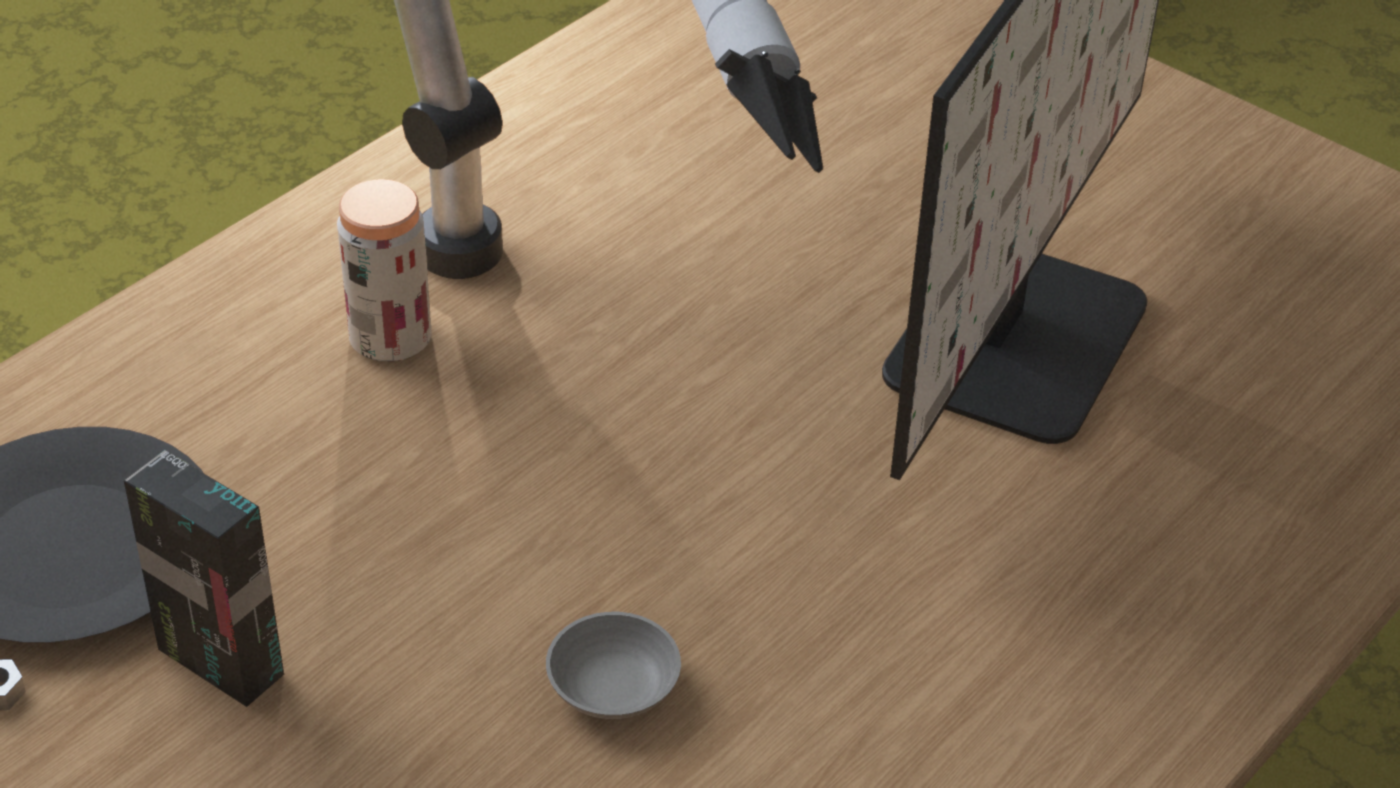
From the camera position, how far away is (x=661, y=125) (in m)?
2.15

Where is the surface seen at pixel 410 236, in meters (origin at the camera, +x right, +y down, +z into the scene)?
(-0.229, -0.125, 1.816)

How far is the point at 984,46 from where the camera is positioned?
1.51 meters

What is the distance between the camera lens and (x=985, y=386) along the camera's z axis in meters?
1.88

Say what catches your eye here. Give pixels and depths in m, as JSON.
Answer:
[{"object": "box", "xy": [206, 576], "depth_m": 1.546}, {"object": "monitor", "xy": [1003, 216], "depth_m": 1.719}]

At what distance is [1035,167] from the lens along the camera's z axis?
1.76 meters

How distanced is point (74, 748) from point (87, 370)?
0.40m

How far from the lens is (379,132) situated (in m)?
3.30

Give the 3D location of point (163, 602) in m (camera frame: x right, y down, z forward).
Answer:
(-0.376, 0.146, 1.610)

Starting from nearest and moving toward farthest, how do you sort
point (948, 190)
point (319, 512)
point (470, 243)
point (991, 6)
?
point (948, 190) < point (319, 512) < point (470, 243) < point (991, 6)

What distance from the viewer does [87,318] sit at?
192.5 cm

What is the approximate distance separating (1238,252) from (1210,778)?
0.59 meters

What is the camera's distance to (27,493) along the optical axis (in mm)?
1765

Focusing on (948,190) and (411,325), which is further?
(411,325)

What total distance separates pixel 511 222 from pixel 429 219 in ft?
0.28

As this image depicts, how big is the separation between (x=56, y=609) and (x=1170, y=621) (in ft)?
2.69

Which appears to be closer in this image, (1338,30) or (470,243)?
(470,243)

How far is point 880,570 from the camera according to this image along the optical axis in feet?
5.69
